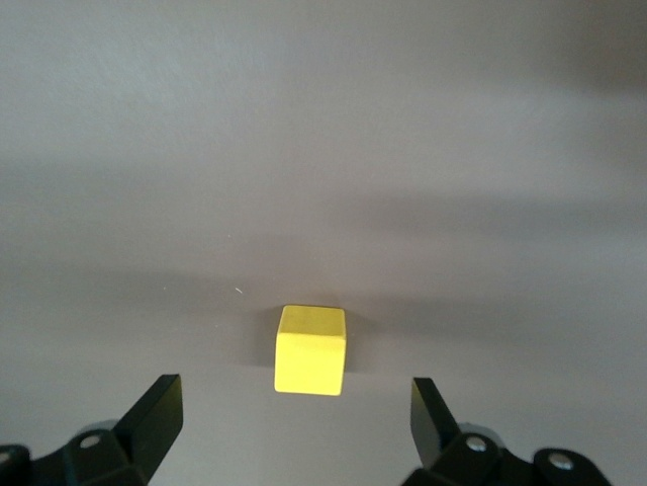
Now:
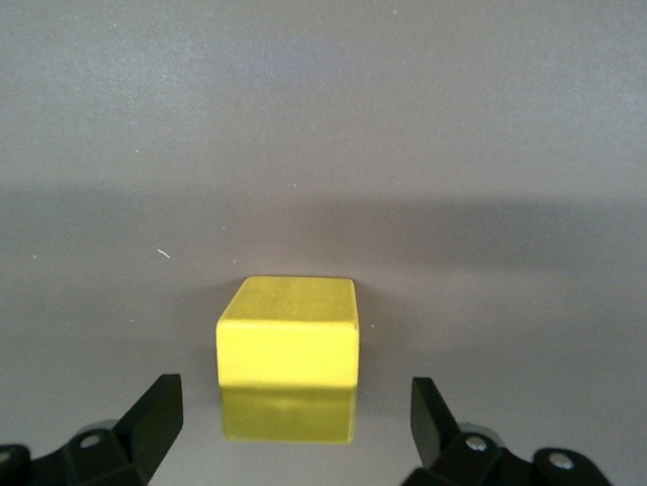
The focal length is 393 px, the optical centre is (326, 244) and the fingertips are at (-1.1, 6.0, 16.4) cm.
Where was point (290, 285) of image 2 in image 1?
[310, 312]
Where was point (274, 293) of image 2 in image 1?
[302, 317]
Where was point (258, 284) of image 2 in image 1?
[292, 310]
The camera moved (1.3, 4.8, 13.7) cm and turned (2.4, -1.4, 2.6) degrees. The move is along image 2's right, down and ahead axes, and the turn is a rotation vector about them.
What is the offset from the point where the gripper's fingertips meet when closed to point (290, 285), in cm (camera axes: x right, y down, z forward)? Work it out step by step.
Same point in image 1: (310, 312)
Lens distortion: small
With the camera's turn undone = (310, 312) rotated by (-2.4, 1.4, -2.6) degrees = (323, 329)
Shift in y = 329 - 285 = 44 px
Pixels from centre = 329 - 244 = 85 px
Depth = (focal length × move down - pixels from centre × move ahead) / shift = (393 × 4.8 - 85 × 13.7) / 44 = (1886.4 - 1164.5) / 44 = 721.9 / 44 = 16.4 cm
Right of the camera = (x - centre x) × depth / focal length = (290 - 326) × 16.4 / 393 = -1.5 cm
Down from the camera = (y - centre y) × depth / focal length = (285 - 244) × 16.4 / 393 = 1.7 cm
From the fingertips = (right, down, depth) - fingertips = (-1.5, 1.7, 16.4) - (-1.1, 6.0, 16.4) = (-0.4, -4.3, 0.0) cm
Is that point where the fingertips would close? no
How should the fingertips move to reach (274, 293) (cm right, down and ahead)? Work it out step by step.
Same point in image 1: (302, 317)
Lens distortion: small
With the camera's turn undone = (302, 317) rotated by (-2.4, 1.4, -2.6) degrees = (315, 335)
Shift in y = 335 - 293 = 42 px
Pixels from centre = 335 - 244 = 91 px
Depth = (focal length × move down - pixels from centre × move ahead) / shift = (393 × 4.8 - 91 × 13.7) / 42 = (1886.4 - 1246.7) / 42 = 639.7 / 42 = 15.2 cm
Right of the camera = (x - centre x) × depth / focal length = (274 - 326) × 15.2 / 393 = -2.0 cm
Down from the camera = (y - centre y) × depth / focal length = (293 - 244) × 15.2 / 393 = 1.9 cm
From the fingertips = (right, down, depth) - fingertips = (-2.0, 1.9, 15.2) - (-1.1, 6.0, 16.4) = (-0.9, -4.1, -1.2) cm
Is that point where the fingertips would close? no
